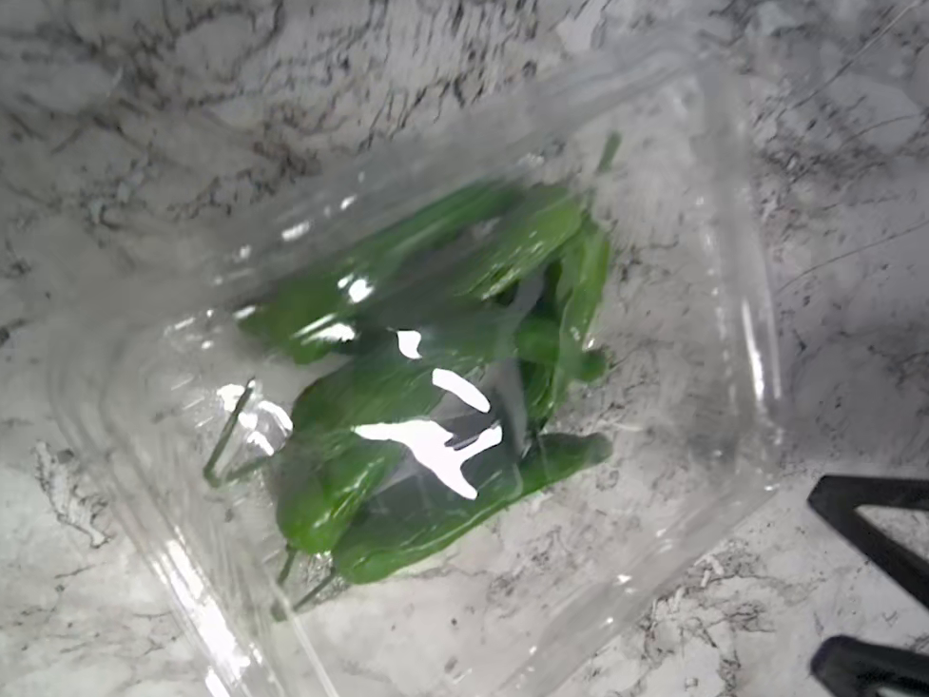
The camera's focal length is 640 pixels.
Edge to edge, the container seen at x=368, y=682 spans 25.2 cm.
Measured in 3D, the distance from the pepper seen at x=418, y=515 to the container seen at x=368, y=682 is 7.5 cm.
